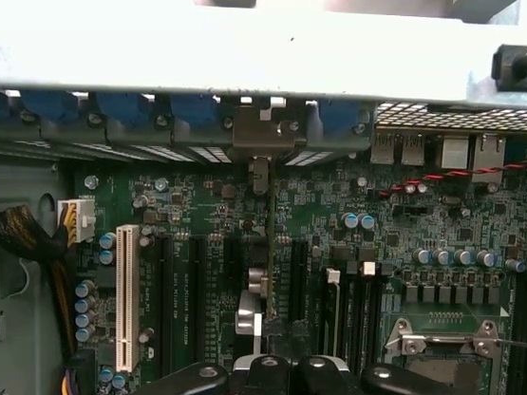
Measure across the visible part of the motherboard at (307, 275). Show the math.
Actual size ≈ 27.8 cm
Endpoints: (77, 275), (523, 275)
Apparent size = 523 - 77 = 446 px
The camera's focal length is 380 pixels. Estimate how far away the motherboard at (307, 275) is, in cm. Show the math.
Distance = focal length * actual size / apparent size = 380 * 27.8 / 446 = 23.7 cm
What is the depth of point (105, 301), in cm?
22.8
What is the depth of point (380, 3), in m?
0.235
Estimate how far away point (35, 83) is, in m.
0.074
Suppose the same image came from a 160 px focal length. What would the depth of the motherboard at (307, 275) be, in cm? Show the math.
Distance = focal length * actual size / apparent size = 160 * 27.8 / 446 = 10.0 cm
